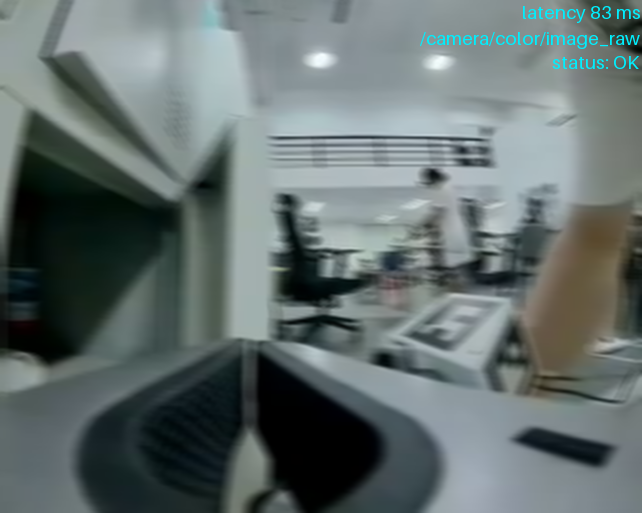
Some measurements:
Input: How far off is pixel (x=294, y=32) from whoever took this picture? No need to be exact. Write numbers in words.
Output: Four hundred eighty-seven centimetres.
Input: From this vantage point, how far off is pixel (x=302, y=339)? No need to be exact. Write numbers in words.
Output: Two hundred twenty-two centimetres.
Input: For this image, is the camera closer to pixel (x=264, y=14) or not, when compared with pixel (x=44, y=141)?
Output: Nope.
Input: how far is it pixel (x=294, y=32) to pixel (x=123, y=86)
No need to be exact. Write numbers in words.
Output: Six hundred thirty-five centimetres.
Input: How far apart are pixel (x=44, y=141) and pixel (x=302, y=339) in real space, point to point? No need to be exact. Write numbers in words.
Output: Two hundred twenty-one centimetres.
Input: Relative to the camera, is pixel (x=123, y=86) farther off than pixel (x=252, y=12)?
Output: Nope.
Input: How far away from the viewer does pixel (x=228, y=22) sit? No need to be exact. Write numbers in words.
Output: Three hundred eighty-two centimetres.
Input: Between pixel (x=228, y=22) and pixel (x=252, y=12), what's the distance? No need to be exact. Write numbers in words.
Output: Fifty centimetres.
